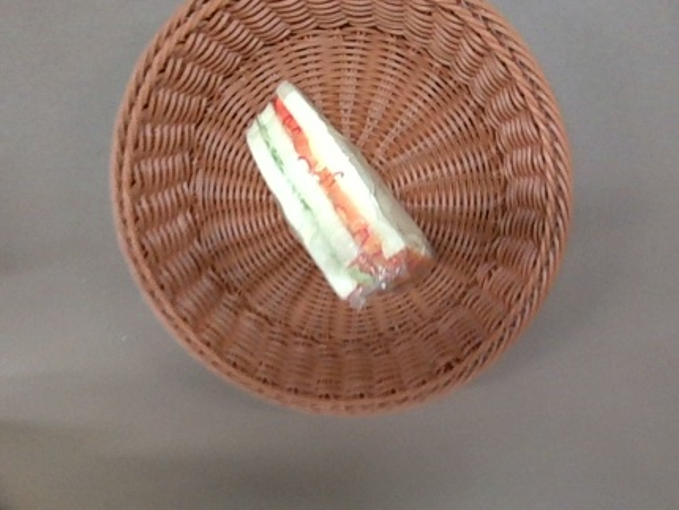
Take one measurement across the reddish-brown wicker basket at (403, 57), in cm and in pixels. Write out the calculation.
Actual size ≈ 28.6 cm
Opposite edges: (112, 180), (569, 180)
Size in pixels = 569 - 112 = 457 px
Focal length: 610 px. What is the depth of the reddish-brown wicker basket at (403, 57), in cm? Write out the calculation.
Depth = focal length × actual size / size in pixels = 610 × 28.6 / 457 = 38.2 cm
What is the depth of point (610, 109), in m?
0.42
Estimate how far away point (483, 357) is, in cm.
42.3
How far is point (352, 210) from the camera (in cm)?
33.5
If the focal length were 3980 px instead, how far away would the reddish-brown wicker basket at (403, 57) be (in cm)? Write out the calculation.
Depth = focal length × actual size / size in pixels = 3980 × 28.6 / 457 = 249.1 cm
